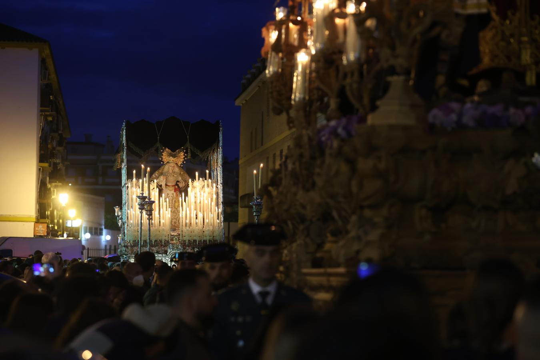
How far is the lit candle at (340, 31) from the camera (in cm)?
975.8
